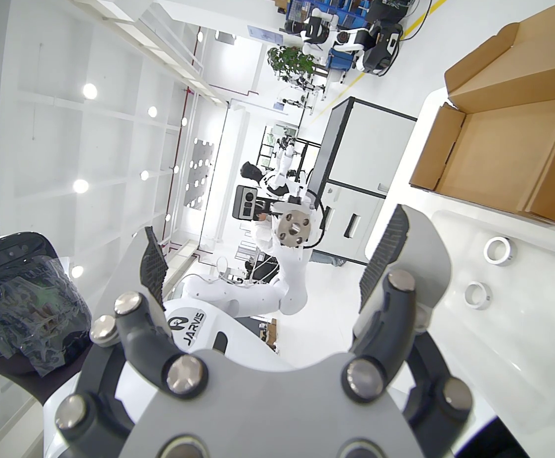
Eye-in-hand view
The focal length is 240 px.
Seen from the camera, the spot at pixel (13, 212) lies at a depth of 2.60 m.
Seen from the camera, the spot at pixel (526, 123) lies at a depth of 0.39 m.
A straight line from the spot at pixel (349, 226) to the spot at pixel (522, 237) would be 0.85 m long.
